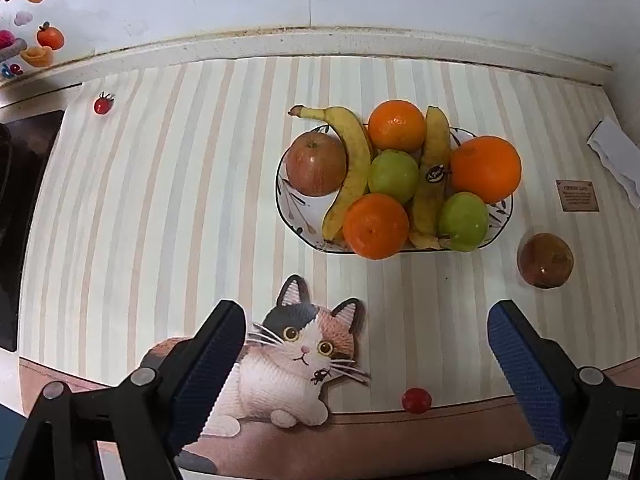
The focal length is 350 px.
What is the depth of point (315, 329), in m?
0.353
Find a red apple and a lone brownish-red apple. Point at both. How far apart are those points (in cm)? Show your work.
Red apple: at (314, 162), depth ≈ 34.7 cm
Lone brownish-red apple: at (545, 260), depth ≈ 35.2 cm
Gap across the image ≈ 27.1 cm
Depth gap = 35.2 - 34.7 = 0.5 cm
Distance = √(gap across the image² + depth gap²) = √(27.1² + 0.5²) = 27.1 cm
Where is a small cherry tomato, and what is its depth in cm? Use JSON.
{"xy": [416, 401], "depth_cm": 31.4}
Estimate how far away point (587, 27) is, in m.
0.433
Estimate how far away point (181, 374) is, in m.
0.073
